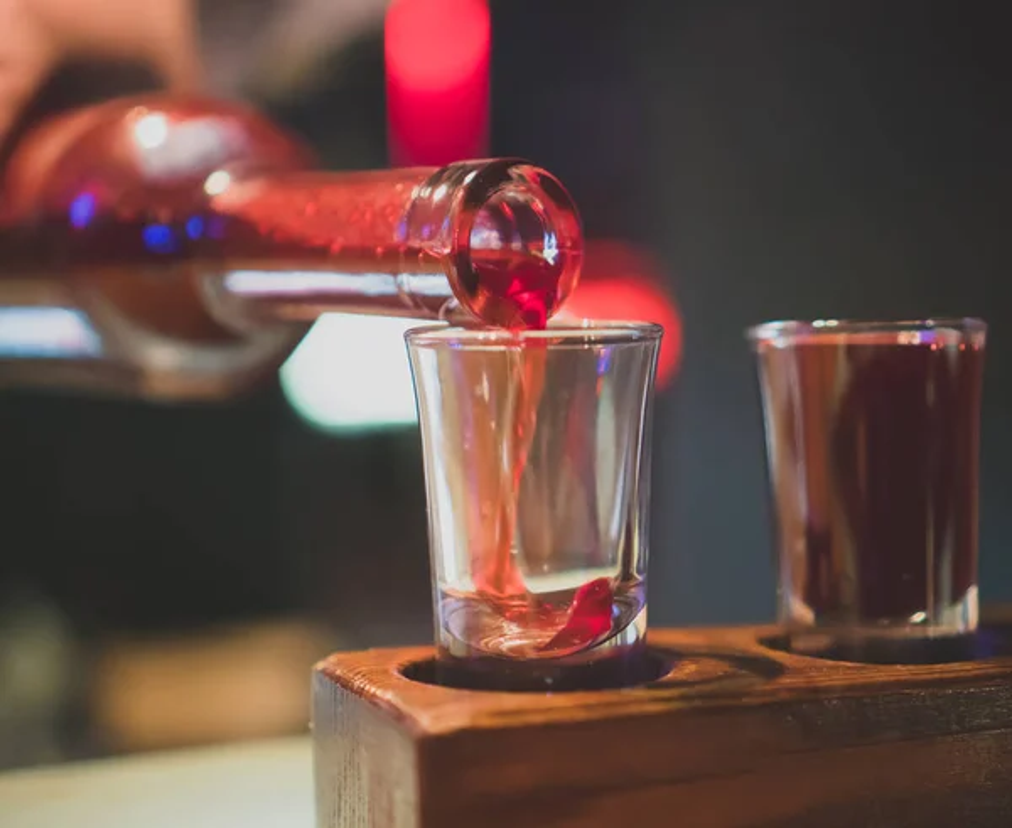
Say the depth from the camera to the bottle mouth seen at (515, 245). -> ~37.7 centimetres.
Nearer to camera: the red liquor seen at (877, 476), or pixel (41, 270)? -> The red liquor seen at (877, 476).
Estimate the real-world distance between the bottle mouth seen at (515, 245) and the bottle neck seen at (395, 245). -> ~2.3 centimetres.
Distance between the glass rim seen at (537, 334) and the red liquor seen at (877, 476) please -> ~8.2 centimetres.
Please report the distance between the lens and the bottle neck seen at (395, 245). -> ~38.5 centimetres.
